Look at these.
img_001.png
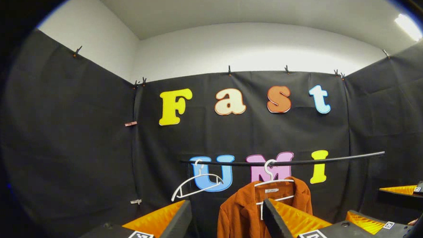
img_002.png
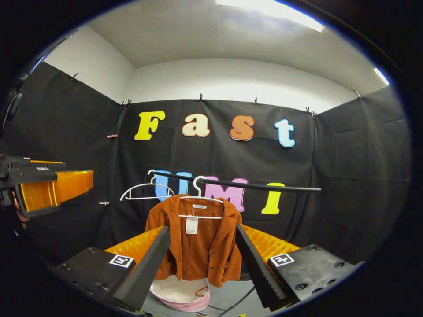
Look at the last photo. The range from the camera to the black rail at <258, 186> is 0.4 meters.
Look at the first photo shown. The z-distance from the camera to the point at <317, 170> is 0.9 meters.
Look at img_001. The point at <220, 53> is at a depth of 1.8 meters.
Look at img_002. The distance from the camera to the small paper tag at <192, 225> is 0.5 meters.
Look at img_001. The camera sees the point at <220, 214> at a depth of 0.5 meters.
